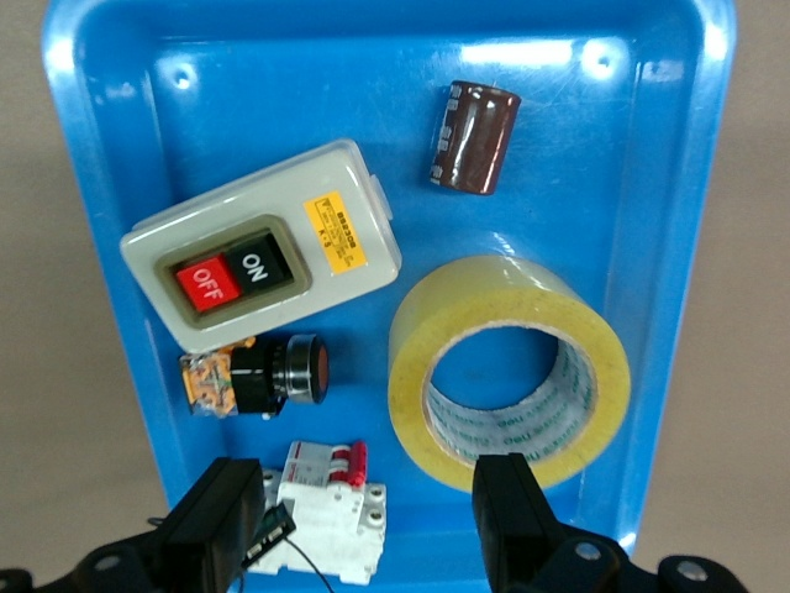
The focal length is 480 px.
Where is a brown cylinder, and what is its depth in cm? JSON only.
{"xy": [482, 111], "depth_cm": 19.4}
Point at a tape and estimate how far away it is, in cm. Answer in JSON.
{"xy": [569, 419], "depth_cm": 23.8}
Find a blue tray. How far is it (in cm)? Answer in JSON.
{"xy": [182, 98], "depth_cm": 20.9}
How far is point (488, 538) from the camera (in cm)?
11.7
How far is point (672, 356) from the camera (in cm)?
23.4
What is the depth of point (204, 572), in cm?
10.1
